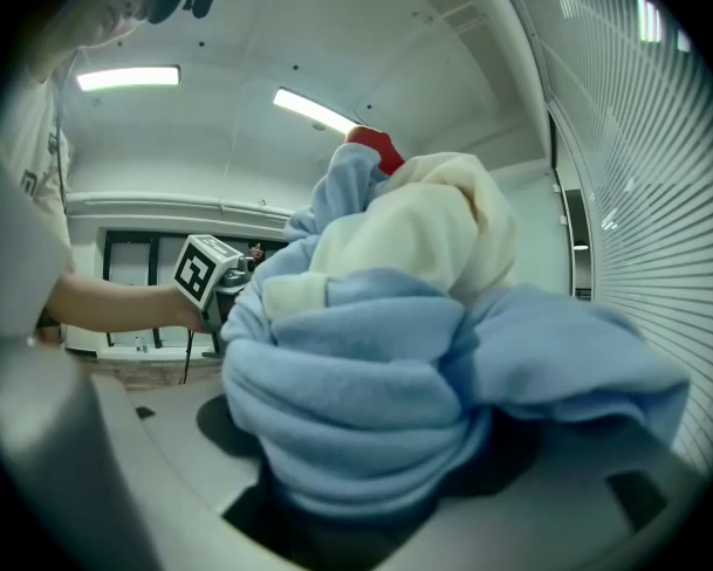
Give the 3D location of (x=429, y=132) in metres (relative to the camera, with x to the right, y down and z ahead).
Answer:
(1.137, -2.365, 2.100)

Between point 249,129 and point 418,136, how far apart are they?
2.57 meters

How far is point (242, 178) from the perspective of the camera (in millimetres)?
2070

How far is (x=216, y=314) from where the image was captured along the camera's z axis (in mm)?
176

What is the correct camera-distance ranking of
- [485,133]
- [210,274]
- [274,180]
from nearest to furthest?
[210,274], [485,133], [274,180]

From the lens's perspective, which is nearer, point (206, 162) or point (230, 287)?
point (230, 287)

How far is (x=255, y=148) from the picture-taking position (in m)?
2.04

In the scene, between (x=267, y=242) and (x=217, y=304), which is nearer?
(x=217, y=304)

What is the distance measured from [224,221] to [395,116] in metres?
2.90

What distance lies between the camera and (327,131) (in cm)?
212.6

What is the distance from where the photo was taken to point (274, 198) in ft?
7.98

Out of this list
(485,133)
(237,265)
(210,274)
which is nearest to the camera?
(210,274)

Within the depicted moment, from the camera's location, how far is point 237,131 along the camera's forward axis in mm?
1735

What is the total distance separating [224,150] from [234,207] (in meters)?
1.03

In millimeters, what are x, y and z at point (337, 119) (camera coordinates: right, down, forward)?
(-201, -1792, 1473)

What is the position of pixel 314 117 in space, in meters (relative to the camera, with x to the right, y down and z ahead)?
(-0.448, -1.786, 1.412)

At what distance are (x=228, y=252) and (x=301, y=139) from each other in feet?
10.11

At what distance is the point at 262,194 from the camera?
2313 millimetres

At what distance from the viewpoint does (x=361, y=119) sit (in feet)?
6.25

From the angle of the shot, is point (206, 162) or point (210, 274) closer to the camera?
point (210, 274)

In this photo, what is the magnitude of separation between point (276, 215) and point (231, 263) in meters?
2.50

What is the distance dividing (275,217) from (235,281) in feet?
8.37

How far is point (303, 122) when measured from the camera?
6.225 feet
